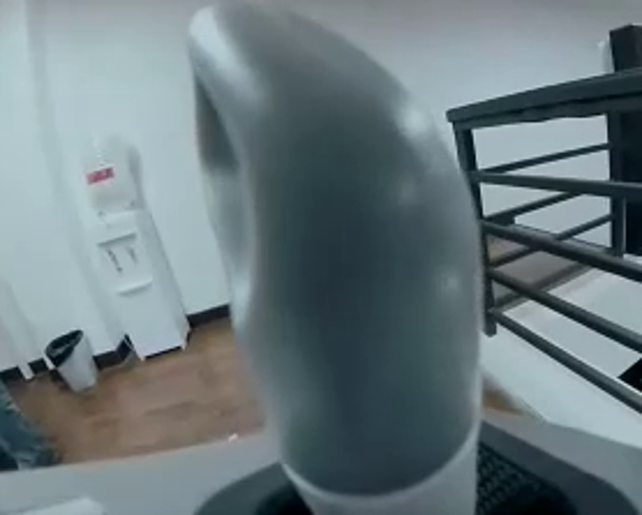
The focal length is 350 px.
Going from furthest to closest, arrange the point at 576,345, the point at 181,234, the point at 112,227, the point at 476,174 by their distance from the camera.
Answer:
the point at 181,234, the point at 112,227, the point at 576,345, the point at 476,174

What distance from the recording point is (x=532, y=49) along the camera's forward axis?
2252mm

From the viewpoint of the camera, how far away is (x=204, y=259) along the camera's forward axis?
7.898 feet

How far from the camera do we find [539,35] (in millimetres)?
2220

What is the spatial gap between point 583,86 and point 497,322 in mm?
910

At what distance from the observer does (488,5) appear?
2.12 metres

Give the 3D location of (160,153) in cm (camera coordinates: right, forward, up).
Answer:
(-103.0, 219.2, 62.9)

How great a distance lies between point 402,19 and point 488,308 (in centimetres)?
208.0

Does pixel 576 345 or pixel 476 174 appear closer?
pixel 476 174

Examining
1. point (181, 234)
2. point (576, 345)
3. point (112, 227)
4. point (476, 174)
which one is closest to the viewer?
point (476, 174)

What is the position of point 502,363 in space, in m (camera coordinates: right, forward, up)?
(0.634, 1.124, -0.401)

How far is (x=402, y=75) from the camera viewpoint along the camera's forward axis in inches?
87.63

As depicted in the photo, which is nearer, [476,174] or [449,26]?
[476,174]

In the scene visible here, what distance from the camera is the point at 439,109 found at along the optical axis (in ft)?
7.63

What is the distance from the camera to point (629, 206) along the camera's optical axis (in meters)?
1.31

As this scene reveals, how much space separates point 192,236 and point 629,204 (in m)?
2.61

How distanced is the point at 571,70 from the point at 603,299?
240.1 centimetres

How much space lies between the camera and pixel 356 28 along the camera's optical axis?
2.10 m

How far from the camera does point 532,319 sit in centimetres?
124.0

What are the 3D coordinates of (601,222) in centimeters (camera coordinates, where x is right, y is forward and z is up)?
(127.7, 126.2, 15.2)

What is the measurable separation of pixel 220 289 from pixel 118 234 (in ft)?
2.45

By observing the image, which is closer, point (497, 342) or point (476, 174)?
point (476, 174)

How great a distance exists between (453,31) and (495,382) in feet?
7.91
